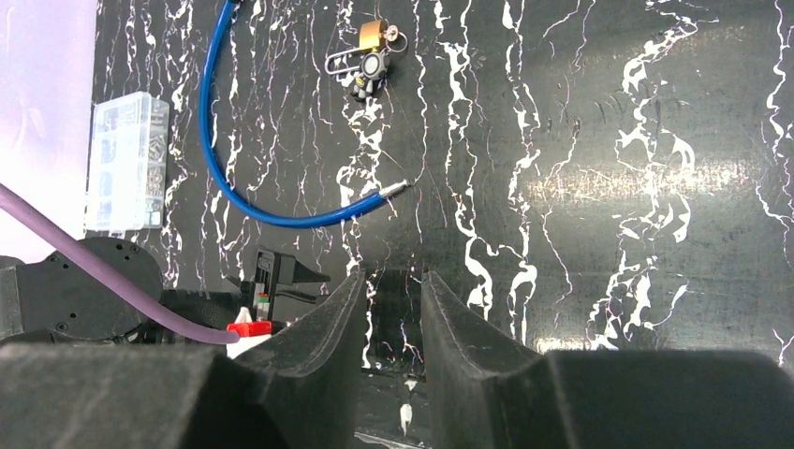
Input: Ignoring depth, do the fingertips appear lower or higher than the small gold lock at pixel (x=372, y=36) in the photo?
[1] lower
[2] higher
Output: 1
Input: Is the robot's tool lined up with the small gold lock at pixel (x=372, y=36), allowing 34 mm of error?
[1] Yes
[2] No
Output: 2
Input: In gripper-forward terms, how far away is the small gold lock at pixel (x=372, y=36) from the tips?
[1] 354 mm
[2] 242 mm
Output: 1
